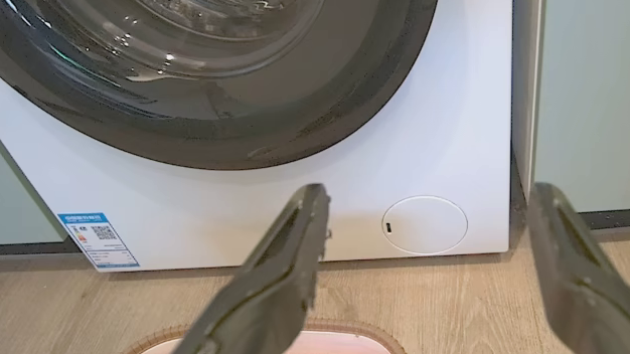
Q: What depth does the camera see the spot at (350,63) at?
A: 48.0cm.
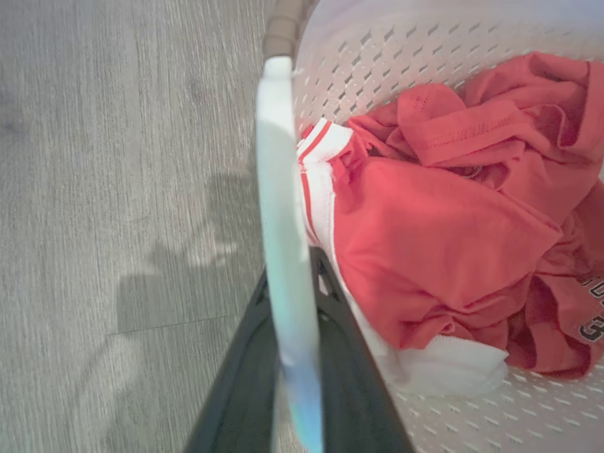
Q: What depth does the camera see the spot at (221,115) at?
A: 25.5cm.
